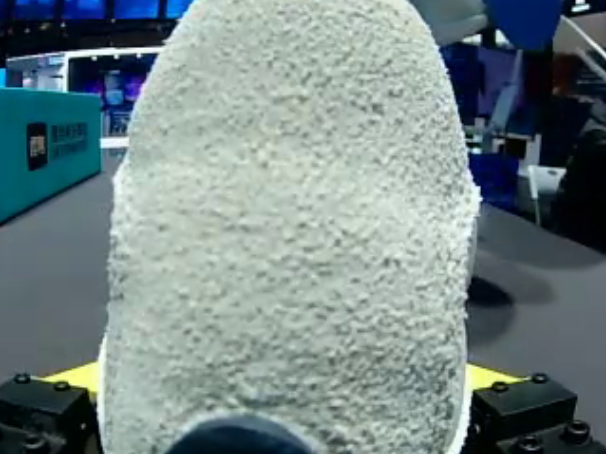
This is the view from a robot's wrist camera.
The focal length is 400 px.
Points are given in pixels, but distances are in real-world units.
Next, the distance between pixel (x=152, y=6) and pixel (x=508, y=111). It's about 4.74 m.
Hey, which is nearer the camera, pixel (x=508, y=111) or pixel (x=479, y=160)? Pixel (x=508, y=111) sits closer.
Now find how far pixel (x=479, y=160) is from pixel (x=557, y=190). Looks like 1.12 m.
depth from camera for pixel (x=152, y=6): Somewhere near 4.64 m.
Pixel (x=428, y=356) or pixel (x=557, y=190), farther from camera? Pixel (x=557, y=190) is deeper.
